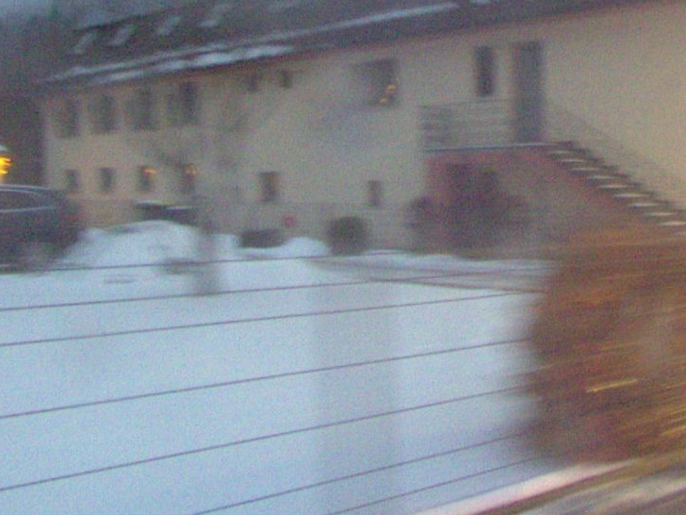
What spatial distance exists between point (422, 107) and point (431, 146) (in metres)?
1.85

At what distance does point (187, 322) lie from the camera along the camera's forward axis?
28.1ft

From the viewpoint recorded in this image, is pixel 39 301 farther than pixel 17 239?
No

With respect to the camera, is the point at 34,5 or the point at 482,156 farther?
the point at 482,156

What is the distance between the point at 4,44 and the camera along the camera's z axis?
10.7 m

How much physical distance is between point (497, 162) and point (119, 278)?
402 inches

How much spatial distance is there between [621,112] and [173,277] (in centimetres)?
994

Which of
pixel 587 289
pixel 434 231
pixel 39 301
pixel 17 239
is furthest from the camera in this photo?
pixel 434 231

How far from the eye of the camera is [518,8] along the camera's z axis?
61.6 ft

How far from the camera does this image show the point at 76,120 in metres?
31.9

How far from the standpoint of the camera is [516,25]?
19534 millimetres

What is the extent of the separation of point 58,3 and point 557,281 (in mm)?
7270

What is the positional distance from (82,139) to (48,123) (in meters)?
2.31

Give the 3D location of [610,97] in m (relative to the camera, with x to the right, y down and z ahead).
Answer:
(5.32, -3.04, 18.17)

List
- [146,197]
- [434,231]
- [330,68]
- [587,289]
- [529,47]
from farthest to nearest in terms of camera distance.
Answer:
1. [146,197]
2. [330,68]
3. [529,47]
4. [434,231]
5. [587,289]

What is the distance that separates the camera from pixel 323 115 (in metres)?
23.8

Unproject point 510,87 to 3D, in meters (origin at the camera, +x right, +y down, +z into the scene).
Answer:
(3.62, -3.53, 19.82)

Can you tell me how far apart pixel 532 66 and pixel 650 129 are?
3297mm

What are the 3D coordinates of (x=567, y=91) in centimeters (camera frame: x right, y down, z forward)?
(464, -326, 1883)

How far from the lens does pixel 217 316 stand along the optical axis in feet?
29.0

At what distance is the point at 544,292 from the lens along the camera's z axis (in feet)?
15.4

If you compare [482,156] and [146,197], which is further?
[146,197]

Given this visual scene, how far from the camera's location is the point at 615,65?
710 inches
